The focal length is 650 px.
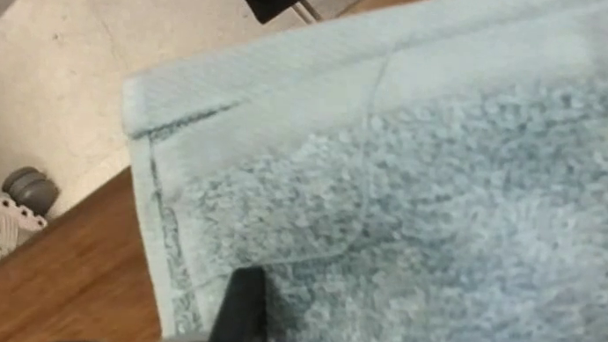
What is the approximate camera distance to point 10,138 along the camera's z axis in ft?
3.401

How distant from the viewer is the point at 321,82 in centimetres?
15.2

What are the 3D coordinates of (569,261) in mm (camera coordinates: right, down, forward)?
(58, 20, 138)

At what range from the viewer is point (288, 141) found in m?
0.151

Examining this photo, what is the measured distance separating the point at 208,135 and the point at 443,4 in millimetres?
63

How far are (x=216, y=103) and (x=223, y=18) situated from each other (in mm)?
791

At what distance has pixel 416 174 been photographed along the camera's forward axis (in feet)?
0.473

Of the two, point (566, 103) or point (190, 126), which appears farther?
point (190, 126)

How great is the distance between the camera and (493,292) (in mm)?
143

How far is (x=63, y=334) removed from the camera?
0.618 ft

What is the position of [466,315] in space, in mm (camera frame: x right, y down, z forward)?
(37, 33, 144)

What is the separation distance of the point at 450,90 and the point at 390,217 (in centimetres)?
3.1

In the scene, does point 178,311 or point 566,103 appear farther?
point 178,311

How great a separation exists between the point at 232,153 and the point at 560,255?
7.9 cm

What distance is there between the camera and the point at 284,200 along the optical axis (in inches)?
5.98

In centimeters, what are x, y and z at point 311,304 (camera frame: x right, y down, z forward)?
(0.2, 3.3, 15.5)

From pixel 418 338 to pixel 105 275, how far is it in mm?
92

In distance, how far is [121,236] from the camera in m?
0.185

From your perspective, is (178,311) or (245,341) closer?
(245,341)

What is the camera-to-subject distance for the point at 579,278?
0.138 meters

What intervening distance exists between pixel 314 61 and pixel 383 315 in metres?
0.062
